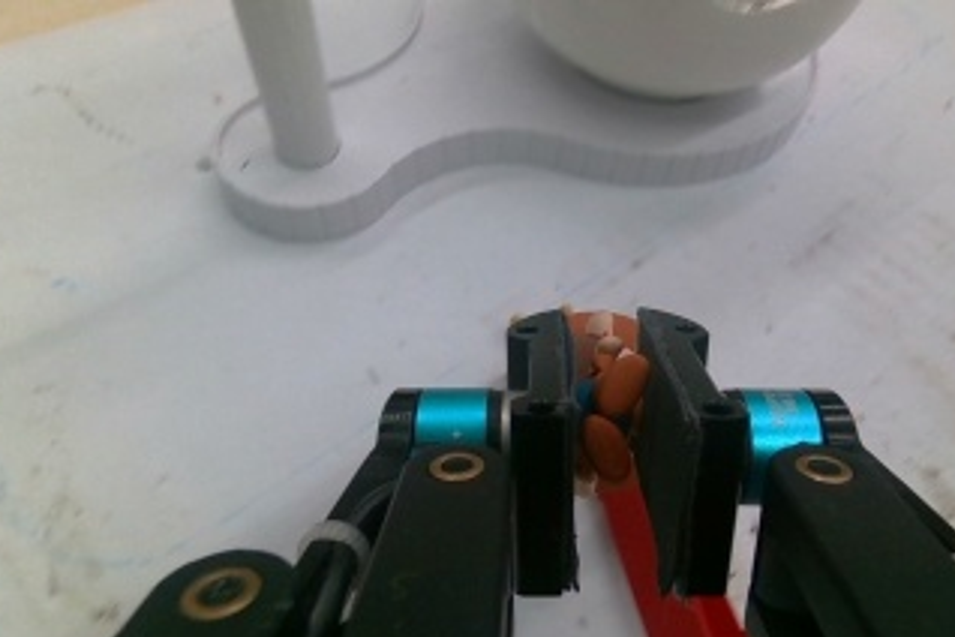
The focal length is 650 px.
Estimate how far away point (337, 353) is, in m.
0.189
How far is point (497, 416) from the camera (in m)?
0.089
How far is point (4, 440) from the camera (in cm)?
16.4
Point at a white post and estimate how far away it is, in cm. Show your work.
Location: (298, 121)
Endpoints: (259, 87), (324, 74)
Apparent span = sqrt((324 - 259)^2 + (87 - 74)^2) = 66 px
True span ≈ 1.9 cm
Distance from the camera = focal length * true span / apparent span = 650 * 1.9 / 66 = 18.7 cm
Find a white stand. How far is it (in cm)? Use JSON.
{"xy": [475, 100], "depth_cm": 23.2}
